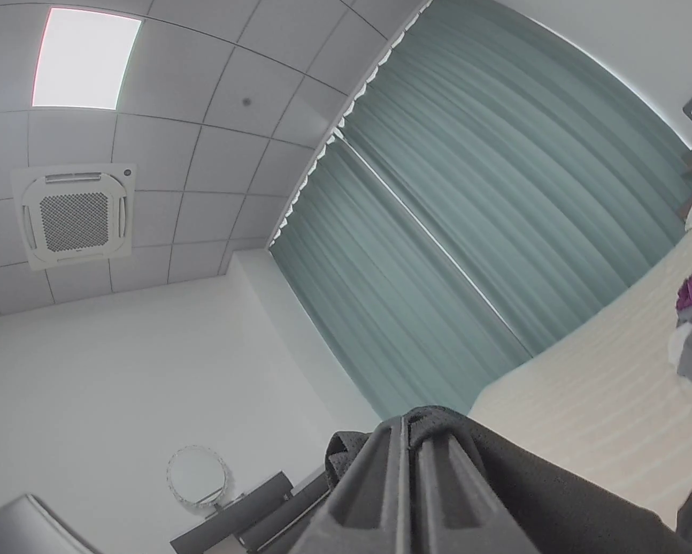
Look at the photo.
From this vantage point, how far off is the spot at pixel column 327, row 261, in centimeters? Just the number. 277.1
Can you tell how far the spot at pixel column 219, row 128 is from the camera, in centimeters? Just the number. 191.0
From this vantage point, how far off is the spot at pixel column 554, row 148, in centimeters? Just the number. 130.7
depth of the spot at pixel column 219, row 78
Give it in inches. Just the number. 62.9
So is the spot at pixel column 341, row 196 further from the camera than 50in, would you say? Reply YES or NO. YES
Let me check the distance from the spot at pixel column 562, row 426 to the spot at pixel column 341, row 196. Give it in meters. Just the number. 2.380
